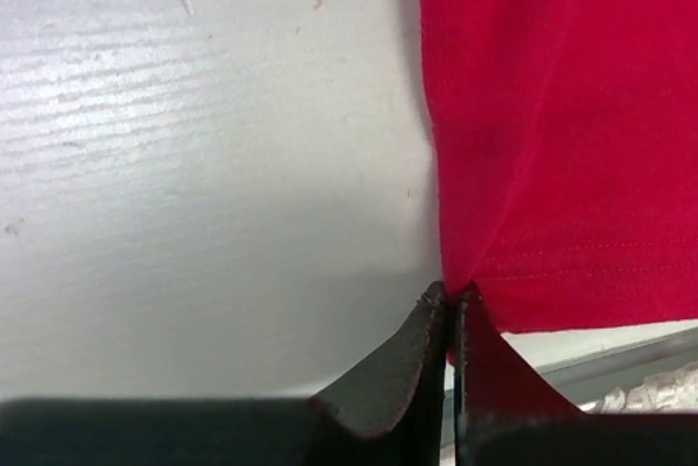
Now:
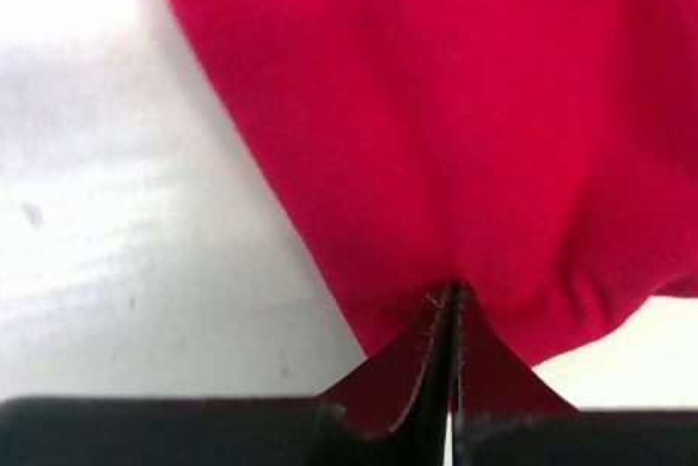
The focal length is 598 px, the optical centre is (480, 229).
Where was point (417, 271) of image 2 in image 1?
moved
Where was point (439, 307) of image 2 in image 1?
on the gripper
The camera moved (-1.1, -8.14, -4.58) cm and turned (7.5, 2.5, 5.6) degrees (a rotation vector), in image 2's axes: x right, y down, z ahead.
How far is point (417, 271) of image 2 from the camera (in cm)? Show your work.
In image 1: it moved, so can't triangulate
Estimated depth ~ 14.4 cm
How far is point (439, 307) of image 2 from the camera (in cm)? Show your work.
In image 1: it moves with the camera, so can't triangulate
Estimated depth ~ 12.8 cm
